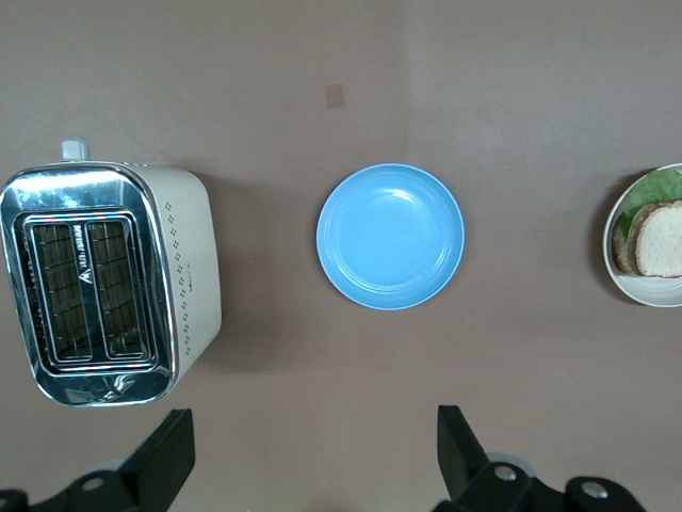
Q: Left or right of the gripper: the toaster?
1) left 2) right
A: 1
Q: What's the left-right separation from the fingertips to the blue plate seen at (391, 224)?
1) right: 7.4 cm 2) left: 7.4 cm
A: 1
Q: wrist view, how much up or down to line the jaws with the blue plate?
1) up: 7.6 cm 2) down: 7.6 cm
A: 1
Q: Along the direction of approach, how far does the blue plate lie ahead of the tips?
1) 41.3 cm 2) 24.4 cm
A: 1
Q: The toaster: how far in front of the fingers, along the direction the hand points?
1) 25.6 cm 2) 57.1 cm 3) 38.2 cm
A: 1
